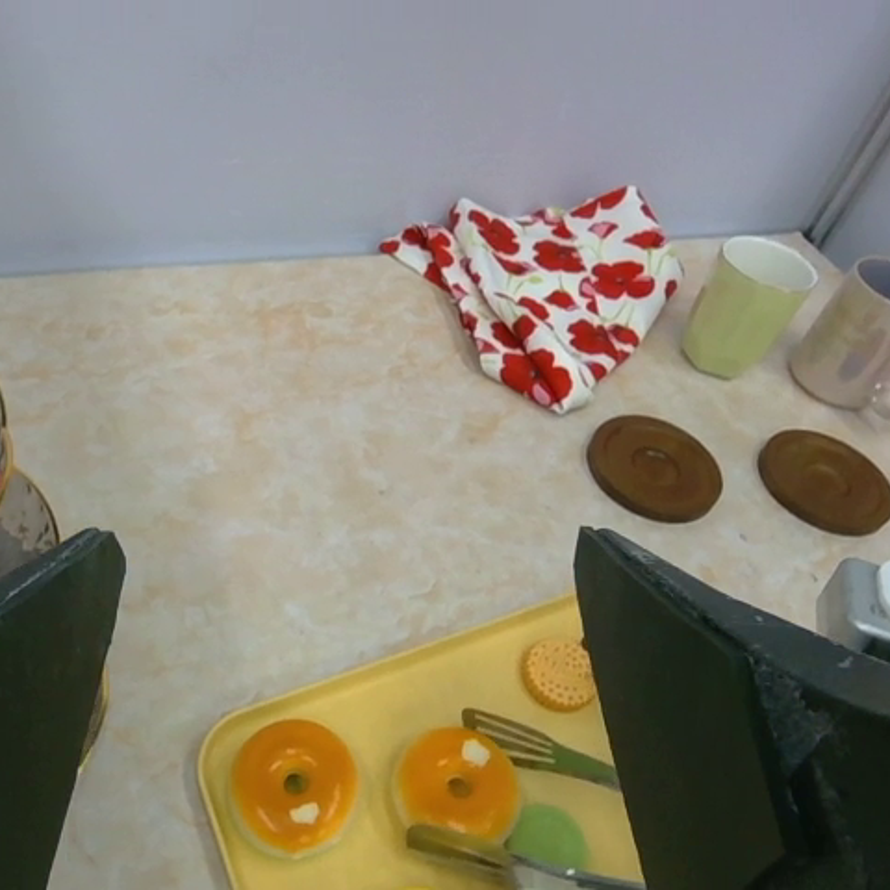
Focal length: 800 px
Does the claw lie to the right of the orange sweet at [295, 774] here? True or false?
True

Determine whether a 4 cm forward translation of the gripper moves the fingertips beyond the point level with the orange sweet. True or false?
False

